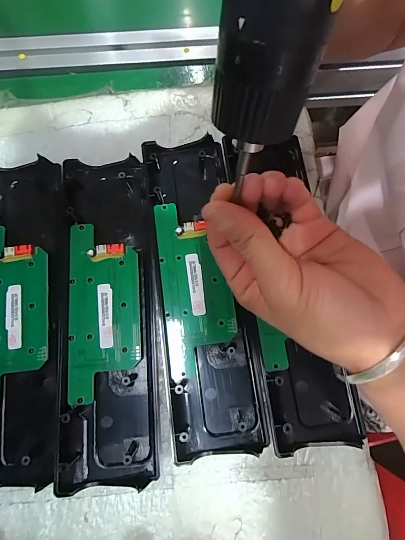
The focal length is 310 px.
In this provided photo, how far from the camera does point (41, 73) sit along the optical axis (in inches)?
12.30

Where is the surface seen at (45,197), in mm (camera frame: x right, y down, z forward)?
(-137, -63, 268)

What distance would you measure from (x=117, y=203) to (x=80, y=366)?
13.7 cm

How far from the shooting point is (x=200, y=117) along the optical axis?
28.9 centimetres

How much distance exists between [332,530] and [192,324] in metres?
0.173

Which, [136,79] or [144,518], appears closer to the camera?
[144,518]

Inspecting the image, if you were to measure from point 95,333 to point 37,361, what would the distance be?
0.047m

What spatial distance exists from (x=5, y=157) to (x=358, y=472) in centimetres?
38.9

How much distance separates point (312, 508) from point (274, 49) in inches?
10.63

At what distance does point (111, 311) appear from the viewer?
0.240 metres

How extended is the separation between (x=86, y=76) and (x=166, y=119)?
0.331ft

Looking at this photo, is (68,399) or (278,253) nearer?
(278,253)

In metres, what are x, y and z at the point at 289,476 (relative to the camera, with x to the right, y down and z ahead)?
(0.063, 0.150, 0.223)

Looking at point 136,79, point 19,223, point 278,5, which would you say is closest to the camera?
point 278,5

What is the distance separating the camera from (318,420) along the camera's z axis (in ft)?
0.751

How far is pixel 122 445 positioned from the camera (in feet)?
0.737

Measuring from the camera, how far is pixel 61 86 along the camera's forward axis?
0.309 meters

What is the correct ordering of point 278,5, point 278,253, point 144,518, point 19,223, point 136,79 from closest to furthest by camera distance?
point 278,5, point 278,253, point 144,518, point 19,223, point 136,79

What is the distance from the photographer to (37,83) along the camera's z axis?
30.9 cm

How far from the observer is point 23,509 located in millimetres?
220

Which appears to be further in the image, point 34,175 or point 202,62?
point 202,62

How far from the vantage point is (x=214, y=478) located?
22.5 cm

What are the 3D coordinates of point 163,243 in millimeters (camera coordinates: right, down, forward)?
(-32, -22, 252)
